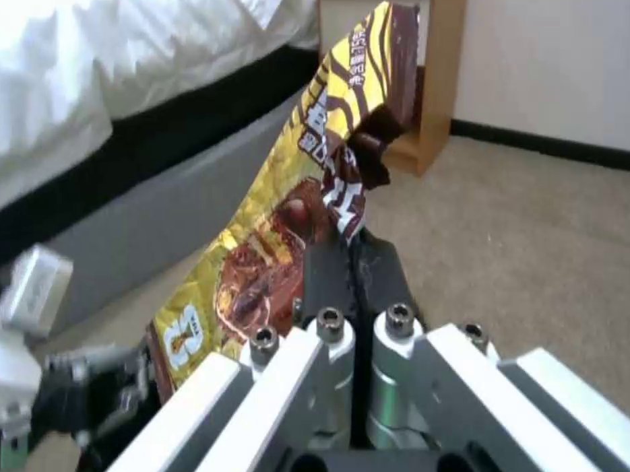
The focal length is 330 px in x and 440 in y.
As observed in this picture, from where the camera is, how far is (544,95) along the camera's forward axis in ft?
3.566

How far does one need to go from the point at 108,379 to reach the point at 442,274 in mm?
729

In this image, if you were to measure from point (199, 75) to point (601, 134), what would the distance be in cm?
121.1

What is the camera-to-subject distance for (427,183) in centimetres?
107.9

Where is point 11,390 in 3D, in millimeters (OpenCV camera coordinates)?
(-184, 70, 198)

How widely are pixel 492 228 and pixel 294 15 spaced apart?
723 mm

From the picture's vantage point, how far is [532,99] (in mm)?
1112

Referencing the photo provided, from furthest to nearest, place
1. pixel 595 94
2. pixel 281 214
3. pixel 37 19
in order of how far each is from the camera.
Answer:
1. pixel 595 94
2. pixel 37 19
3. pixel 281 214

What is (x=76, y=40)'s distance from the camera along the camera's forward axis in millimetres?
597

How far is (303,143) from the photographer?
5.64 inches

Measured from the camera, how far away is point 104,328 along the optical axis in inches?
29.87

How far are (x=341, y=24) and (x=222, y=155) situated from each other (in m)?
0.512

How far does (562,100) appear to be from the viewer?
106.5 cm

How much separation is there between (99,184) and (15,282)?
61.0cm

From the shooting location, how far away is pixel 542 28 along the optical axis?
40.60 inches

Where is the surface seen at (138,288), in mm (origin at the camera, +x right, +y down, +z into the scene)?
(-456, 102, 846)

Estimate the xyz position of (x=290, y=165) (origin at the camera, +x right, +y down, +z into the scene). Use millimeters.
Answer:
(-11, -24, 147)

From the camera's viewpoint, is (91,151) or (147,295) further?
(147,295)

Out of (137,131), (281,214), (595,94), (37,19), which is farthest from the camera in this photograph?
(595,94)

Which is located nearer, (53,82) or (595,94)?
(53,82)

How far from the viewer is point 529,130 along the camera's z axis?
45.30 inches

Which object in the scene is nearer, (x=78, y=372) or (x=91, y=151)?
(x=78, y=372)
